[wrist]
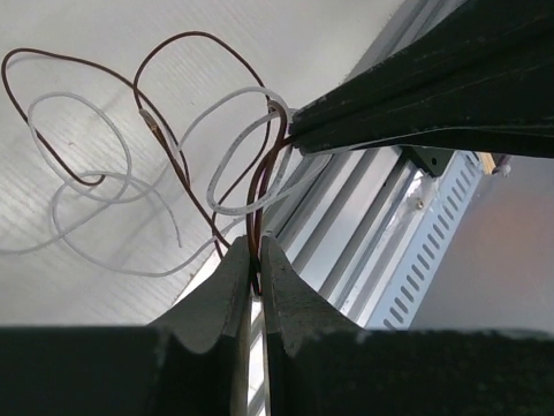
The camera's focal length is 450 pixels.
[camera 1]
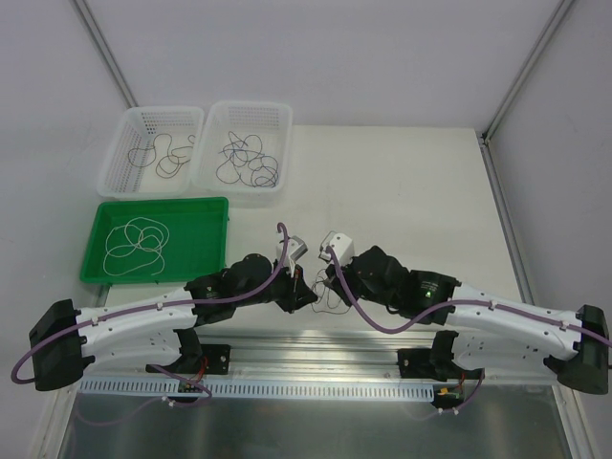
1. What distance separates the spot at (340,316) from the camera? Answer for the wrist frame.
about 3.3 inches
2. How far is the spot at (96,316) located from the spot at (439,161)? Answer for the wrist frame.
about 11.9 inches
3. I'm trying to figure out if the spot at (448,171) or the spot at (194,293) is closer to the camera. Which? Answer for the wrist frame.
the spot at (194,293)
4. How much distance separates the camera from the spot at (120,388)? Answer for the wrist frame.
about 1.2 inches
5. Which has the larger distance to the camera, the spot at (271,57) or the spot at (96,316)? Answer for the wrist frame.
the spot at (271,57)
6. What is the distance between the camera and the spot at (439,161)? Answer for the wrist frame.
about 15.7 inches
